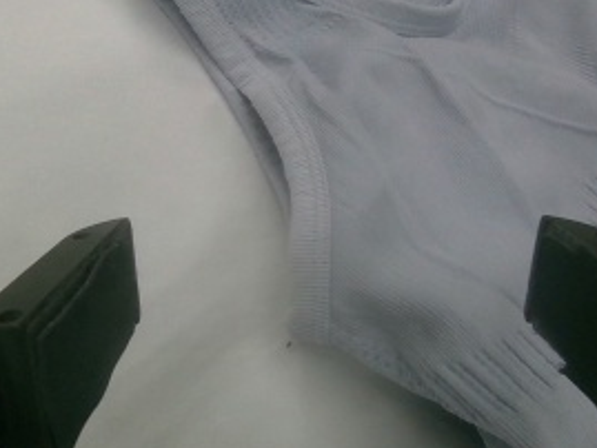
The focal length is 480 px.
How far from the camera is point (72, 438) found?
7.1cm

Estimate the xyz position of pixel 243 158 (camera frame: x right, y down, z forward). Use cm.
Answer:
(-2.1, -2.5, 18.2)

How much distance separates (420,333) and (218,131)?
10.9cm

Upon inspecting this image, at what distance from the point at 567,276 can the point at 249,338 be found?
0.317 ft

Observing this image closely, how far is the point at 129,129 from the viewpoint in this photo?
0.175 m

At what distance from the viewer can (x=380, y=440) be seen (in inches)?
5.84

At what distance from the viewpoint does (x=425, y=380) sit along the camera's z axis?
0.116 meters

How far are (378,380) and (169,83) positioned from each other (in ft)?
0.443

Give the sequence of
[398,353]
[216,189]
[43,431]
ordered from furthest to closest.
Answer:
[216,189]
[398,353]
[43,431]

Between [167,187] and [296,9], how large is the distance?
0.324 ft

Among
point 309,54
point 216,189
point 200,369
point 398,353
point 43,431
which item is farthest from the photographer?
point 309,54

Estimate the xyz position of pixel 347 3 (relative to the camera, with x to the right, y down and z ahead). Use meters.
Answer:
(0.022, -0.098, 0.212)

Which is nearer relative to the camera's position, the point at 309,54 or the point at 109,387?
the point at 109,387

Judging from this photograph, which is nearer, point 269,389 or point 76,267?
point 76,267

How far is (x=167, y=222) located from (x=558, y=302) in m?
0.120

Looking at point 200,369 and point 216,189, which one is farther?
point 216,189

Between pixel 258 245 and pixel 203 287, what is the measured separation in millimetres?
24

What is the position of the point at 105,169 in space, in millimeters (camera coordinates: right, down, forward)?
(-67, -19, 165)

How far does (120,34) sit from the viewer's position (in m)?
0.194

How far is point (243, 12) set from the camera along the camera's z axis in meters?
0.199

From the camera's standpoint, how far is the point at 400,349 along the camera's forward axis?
0.119m

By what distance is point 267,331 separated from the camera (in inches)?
6.07

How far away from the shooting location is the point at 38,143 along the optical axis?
0.163 meters
